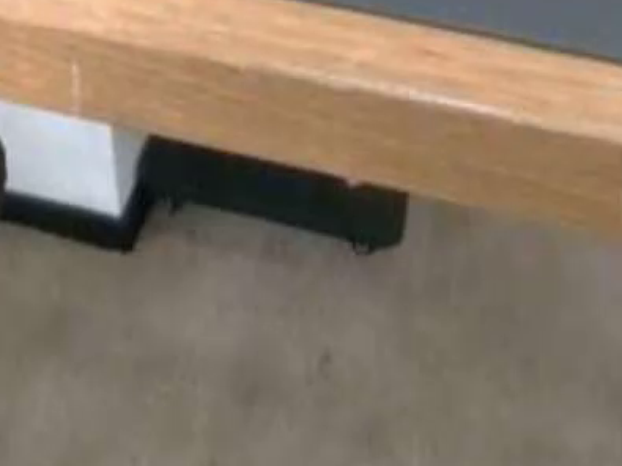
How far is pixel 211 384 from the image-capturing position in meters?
1.130

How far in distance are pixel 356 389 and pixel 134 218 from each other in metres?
0.425

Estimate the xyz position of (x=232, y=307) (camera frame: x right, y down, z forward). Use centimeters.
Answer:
(-12.5, 8.8, 121.3)

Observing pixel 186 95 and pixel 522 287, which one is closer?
pixel 186 95

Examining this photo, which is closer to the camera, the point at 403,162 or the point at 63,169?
the point at 403,162

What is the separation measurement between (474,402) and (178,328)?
447 millimetres

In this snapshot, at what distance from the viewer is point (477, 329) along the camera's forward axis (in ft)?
4.011

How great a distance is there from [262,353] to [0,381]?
38.3cm

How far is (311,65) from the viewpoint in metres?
0.192

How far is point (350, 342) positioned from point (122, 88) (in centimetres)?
100.9

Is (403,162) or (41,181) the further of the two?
(41,181)

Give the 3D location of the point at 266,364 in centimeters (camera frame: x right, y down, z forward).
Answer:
(-6.7, 14.7, 116.0)

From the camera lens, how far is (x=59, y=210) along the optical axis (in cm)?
125.4

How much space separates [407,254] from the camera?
51.20 inches

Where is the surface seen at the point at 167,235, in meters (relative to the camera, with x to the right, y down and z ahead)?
(-0.242, 0.004, 1.289)

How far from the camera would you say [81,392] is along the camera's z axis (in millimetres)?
1106

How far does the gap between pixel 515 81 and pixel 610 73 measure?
24 millimetres

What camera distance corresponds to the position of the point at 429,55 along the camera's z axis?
19.7 cm

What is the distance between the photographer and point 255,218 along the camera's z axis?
1.324 m

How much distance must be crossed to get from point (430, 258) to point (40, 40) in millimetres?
1129

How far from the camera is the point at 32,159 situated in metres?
1.239
